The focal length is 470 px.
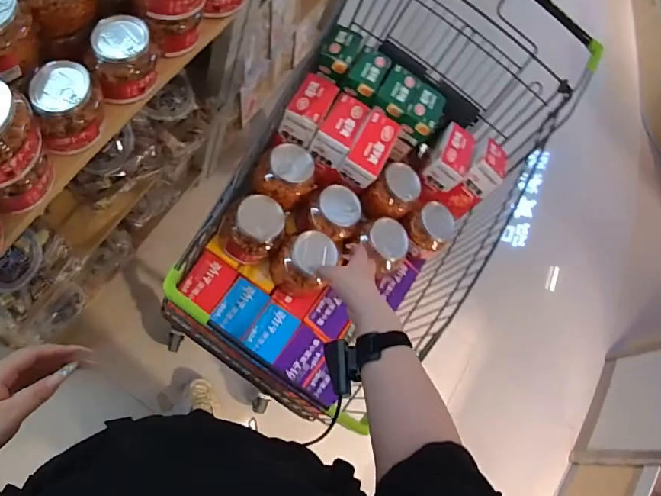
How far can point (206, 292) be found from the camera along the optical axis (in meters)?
0.797

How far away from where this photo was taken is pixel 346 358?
1.840 ft

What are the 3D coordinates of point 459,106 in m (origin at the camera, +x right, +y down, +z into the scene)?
(0.302, -0.302, 0.991)

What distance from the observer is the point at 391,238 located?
888mm

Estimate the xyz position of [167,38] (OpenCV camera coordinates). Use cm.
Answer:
(-23.0, -31.0, 61.2)

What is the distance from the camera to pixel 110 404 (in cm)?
120.1

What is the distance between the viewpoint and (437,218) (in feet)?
3.133

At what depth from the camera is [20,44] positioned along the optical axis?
0.441 metres

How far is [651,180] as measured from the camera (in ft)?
8.625

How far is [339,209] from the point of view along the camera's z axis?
870 millimetres

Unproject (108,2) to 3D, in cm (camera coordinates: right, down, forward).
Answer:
(-32.6, -38.1, 59.0)

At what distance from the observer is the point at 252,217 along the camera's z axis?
0.786m
